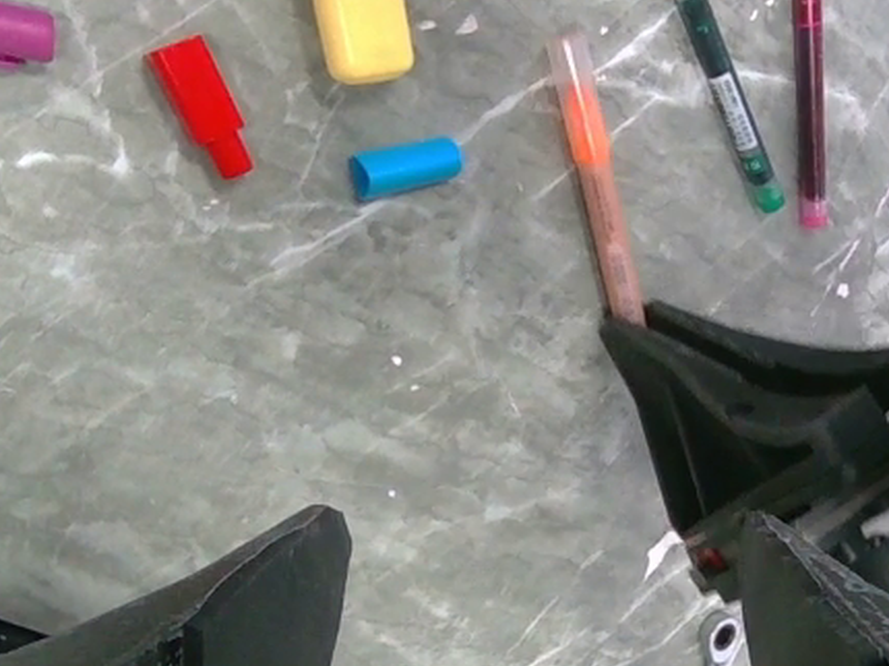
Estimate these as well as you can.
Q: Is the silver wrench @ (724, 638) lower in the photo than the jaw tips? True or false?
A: True.
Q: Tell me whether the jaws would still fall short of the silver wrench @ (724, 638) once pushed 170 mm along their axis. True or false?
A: False.
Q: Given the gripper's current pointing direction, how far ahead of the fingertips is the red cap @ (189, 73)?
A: Approx. 12.0 cm.
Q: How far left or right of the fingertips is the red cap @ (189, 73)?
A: For the red cap @ (189, 73): 9.0 cm to the left.
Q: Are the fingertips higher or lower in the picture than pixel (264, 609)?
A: The fingertips are higher in the picture.
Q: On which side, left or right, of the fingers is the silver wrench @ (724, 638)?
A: Pretty sure it's right.
